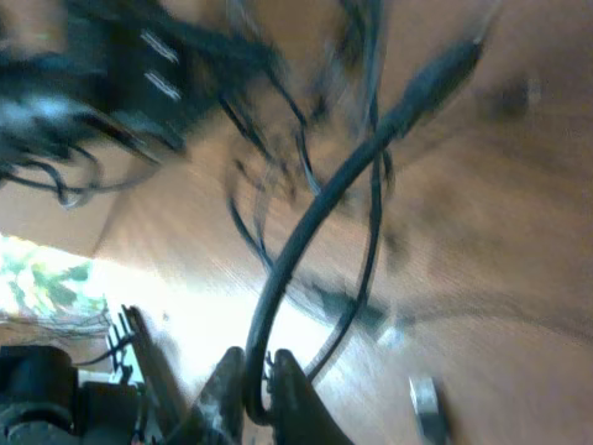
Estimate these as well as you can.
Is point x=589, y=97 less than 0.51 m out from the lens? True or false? True
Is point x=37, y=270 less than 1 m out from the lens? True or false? False
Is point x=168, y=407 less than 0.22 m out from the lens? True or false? False
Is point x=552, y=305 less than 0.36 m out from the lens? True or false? True
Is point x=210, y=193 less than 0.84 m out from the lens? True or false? True
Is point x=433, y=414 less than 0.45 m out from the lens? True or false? True
